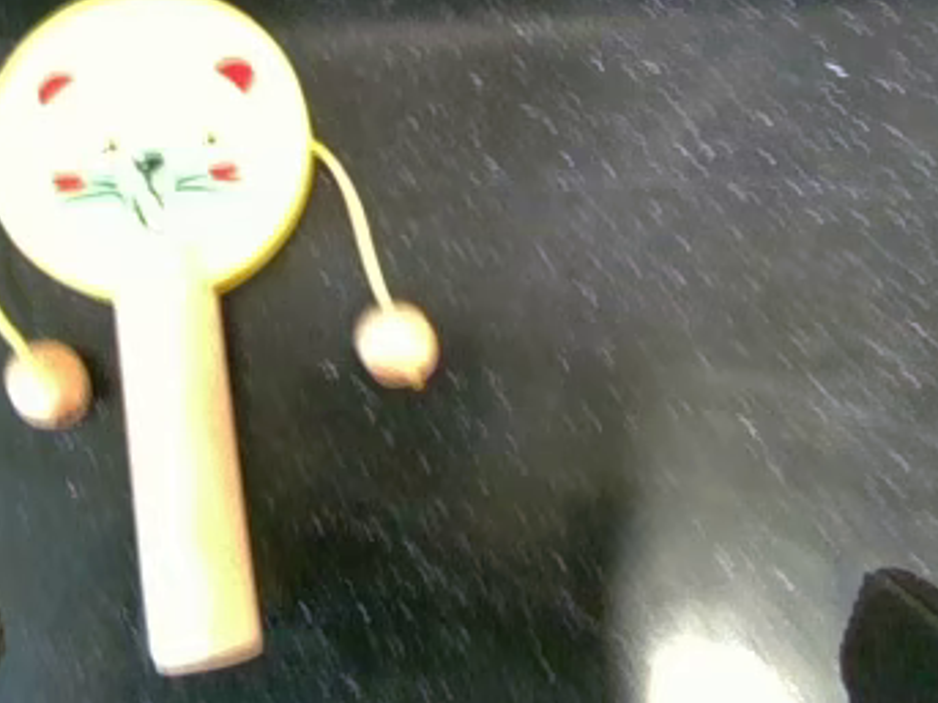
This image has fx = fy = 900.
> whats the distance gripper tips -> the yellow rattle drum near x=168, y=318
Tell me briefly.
Approximately 5.4 centimeters.
